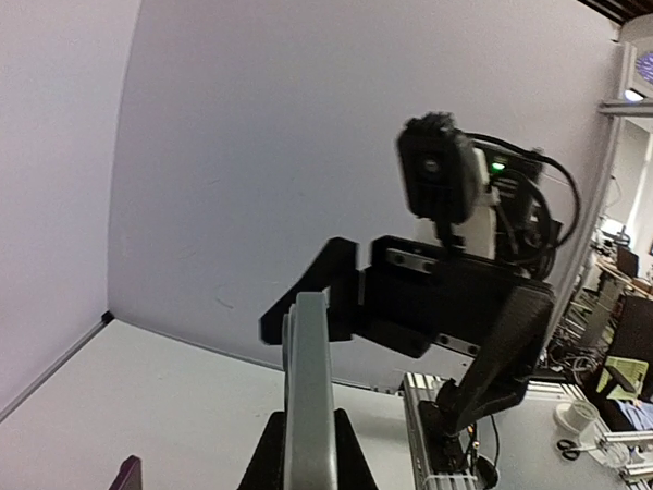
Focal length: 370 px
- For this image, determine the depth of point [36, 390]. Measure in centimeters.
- Around 49.8 cm.
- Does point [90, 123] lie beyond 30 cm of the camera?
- Yes
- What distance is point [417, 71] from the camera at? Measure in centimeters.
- I'd say 63.9 cm.
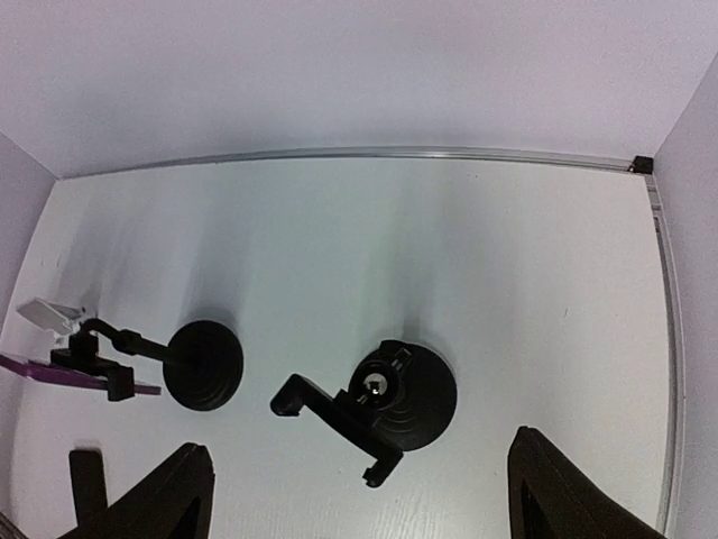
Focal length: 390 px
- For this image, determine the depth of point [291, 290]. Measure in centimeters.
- Around 45.8 cm.
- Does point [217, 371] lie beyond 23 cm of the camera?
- Yes
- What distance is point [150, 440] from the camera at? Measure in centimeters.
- I'd say 42.1 cm.
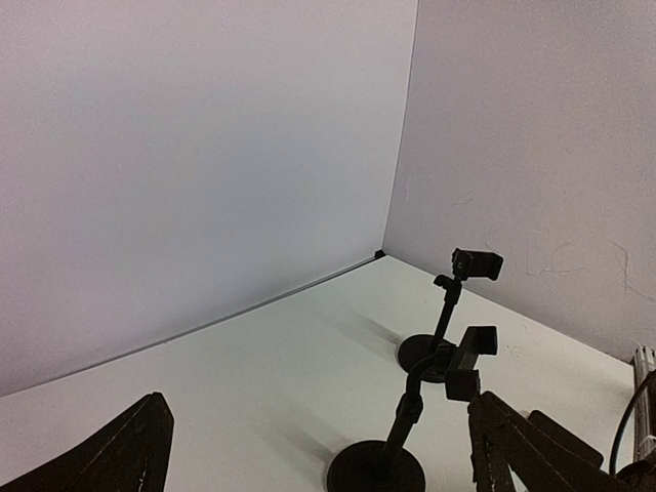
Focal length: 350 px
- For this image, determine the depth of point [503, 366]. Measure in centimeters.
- Around 53.4 cm.
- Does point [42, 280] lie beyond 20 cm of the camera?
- Yes
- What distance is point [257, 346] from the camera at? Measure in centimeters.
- I'd say 54.3 cm.
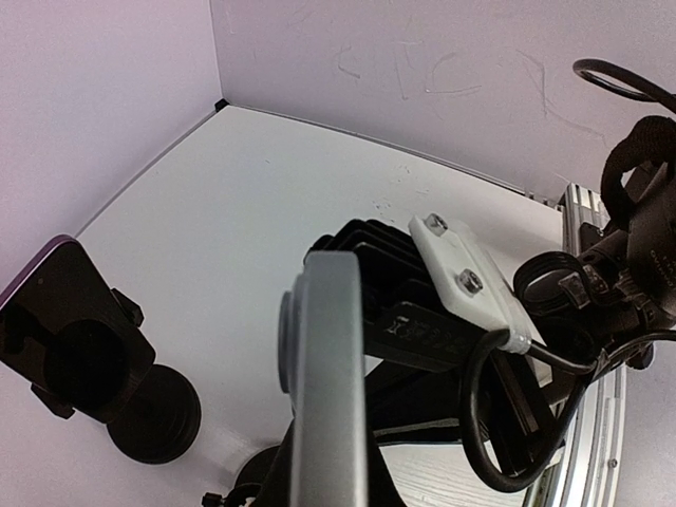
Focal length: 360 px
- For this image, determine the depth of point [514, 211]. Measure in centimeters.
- Around 51.7 cm.
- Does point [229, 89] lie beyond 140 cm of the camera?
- No
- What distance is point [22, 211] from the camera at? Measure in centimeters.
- I'd say 40.0 cm.
